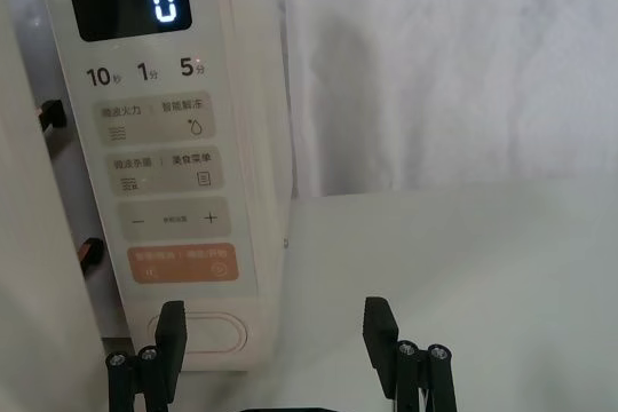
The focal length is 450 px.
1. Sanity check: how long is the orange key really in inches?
2.3 inches
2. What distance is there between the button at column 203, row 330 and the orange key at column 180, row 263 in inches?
1.7 inches
